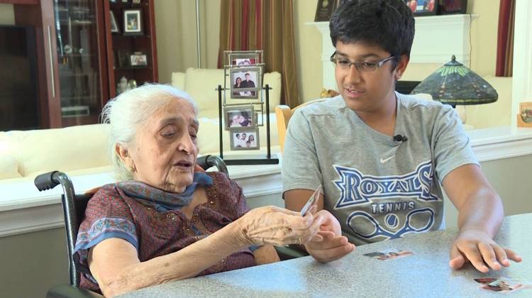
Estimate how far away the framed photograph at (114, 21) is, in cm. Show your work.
Edge pixels: (111, 10), (113, 32)
Real span ≈ 23.1 cm
Span in pixels = √((113 − 111)² + (32 − 10)²) = 22 px
Focal length ≈ 680 px
Distance = focal length × real span / span in pixels = 680 × 23.1 / 22 = 714.0 cm
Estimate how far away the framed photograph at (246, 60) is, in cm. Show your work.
Edge pixels: (230, 60), (259, 60)
Real span ≈ 9.9 cm
Span in pixels = 259 − 230 = 29 px
Distance = focal length × real span / span in pixels = 680 × 9.9 / 29 = 232.1 cm
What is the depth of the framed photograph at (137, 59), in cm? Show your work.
Edge pixels: (129, 58), (147, 58)
Real span ≈ 18.2 cm
Span in pixels = 147 − 129 = 18 px
Distance = focal length × real span / span in pixels = 680 × 18.2 / 18 = 687.6 cm
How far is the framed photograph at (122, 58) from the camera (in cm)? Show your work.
Edge pixels: (122, 49), (122, 67)
Real span ≈ 18.5 cm
Span in pixels = 67 − 49 = 18 px
Distance = focal length × real span / span in pixels = 680 × 18.5 / 18 = 698.9 cm
